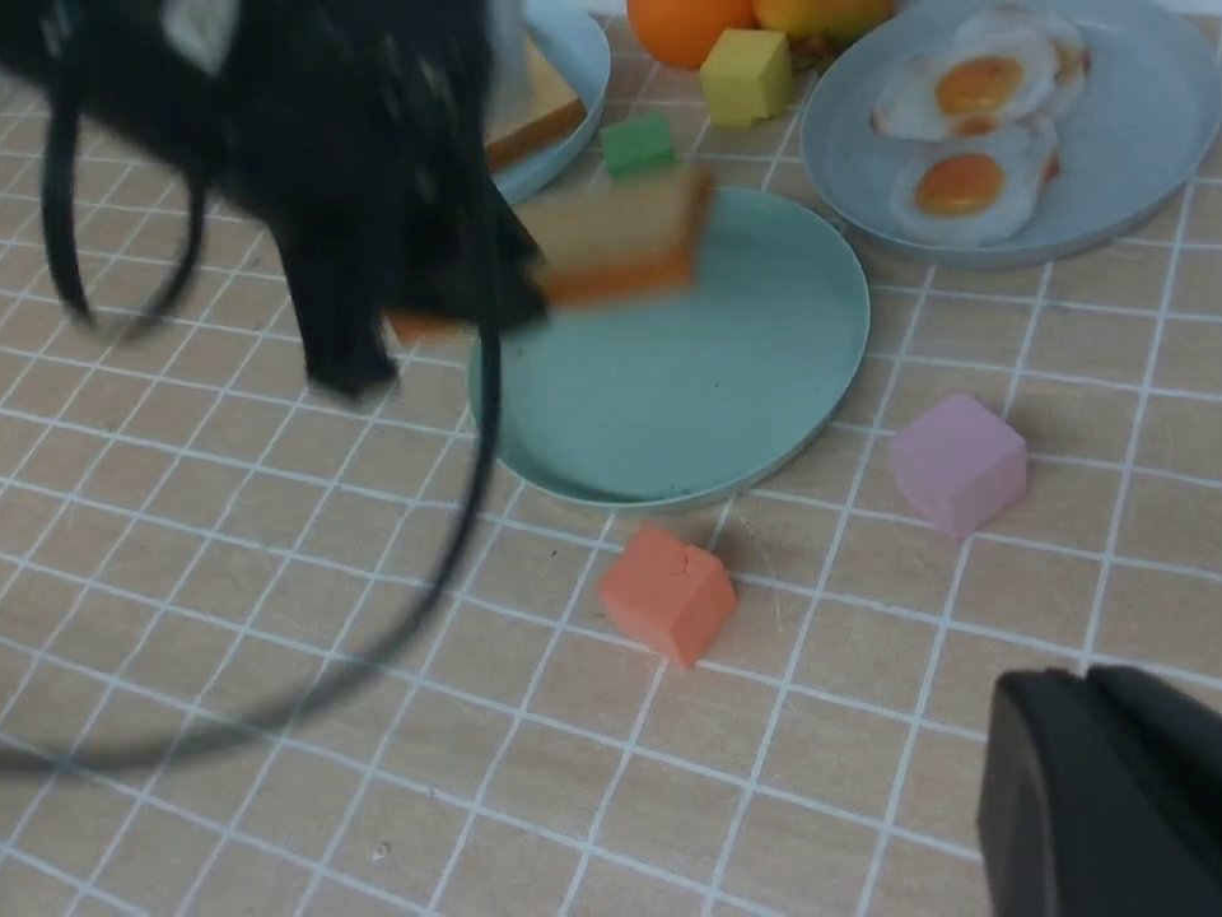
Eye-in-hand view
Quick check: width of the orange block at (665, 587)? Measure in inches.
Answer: 1.9
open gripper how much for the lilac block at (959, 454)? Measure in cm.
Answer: 4.6
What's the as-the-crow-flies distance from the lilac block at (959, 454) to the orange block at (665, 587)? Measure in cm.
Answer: 11.9
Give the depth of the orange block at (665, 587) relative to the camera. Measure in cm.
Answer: 42.9
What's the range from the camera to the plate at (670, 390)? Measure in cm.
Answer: 52.3
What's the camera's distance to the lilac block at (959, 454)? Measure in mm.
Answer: 424
